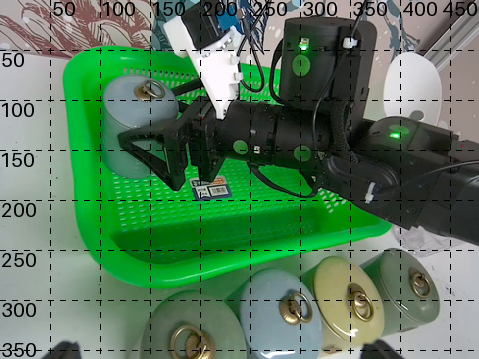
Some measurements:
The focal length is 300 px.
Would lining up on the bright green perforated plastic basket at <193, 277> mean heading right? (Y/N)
N
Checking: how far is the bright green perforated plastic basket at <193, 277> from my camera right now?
23.2 cm
